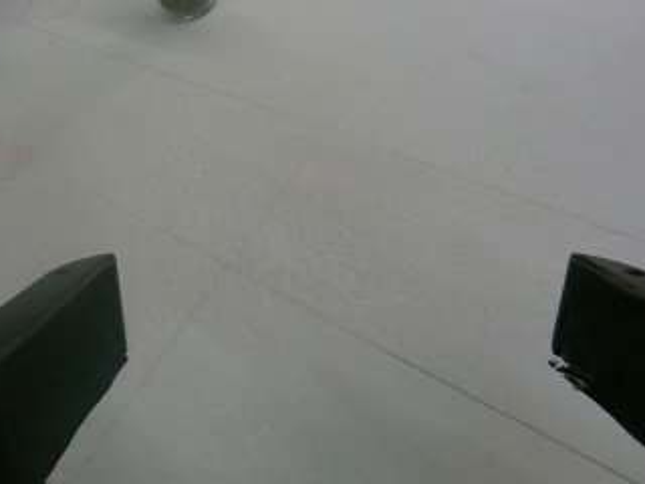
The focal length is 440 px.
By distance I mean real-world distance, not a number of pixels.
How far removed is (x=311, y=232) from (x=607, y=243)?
0.127 meters

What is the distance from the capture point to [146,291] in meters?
0.198

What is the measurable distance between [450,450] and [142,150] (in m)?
0.211

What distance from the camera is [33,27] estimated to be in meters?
0.313

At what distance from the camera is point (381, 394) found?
16.9 centimetres

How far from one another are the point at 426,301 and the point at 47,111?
0.837 ft

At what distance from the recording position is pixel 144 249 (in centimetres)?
21.0

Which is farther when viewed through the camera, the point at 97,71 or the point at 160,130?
the point at 97,71

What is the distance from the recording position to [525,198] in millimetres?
206

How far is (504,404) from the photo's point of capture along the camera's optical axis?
16.4cm

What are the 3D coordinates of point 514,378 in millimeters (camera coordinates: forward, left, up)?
(168, -72, -51)

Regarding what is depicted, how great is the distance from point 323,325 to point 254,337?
0.029 metres

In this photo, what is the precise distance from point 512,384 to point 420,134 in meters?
0.128

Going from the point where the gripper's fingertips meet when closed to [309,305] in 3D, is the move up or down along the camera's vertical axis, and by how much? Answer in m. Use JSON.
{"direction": "down", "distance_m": 0.021}

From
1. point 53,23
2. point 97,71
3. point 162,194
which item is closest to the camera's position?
point 162,194

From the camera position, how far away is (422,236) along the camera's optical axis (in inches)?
7.88

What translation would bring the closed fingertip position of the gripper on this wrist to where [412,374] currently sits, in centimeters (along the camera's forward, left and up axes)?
(5.9, -3.2, -4.5)

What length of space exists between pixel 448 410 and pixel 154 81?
248 mm

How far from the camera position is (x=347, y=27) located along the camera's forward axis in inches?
11.01

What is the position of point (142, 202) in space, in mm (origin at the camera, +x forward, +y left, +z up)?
(224, 94, 21)

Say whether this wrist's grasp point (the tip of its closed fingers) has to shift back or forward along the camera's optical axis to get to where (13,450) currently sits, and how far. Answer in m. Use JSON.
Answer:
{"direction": "back", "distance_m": 0.057}

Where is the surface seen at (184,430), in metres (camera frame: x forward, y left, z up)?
(0.167, 0.054, -0.073)

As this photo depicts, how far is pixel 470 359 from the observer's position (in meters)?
0.172

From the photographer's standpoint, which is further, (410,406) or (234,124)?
(234,124)

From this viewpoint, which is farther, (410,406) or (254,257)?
(254,257)

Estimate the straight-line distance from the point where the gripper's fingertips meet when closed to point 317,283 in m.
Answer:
0.081

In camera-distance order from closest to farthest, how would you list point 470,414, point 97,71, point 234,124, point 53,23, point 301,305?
point 470,414 < point 301,305 < point 234,124 < point 97,71 < point 53,23
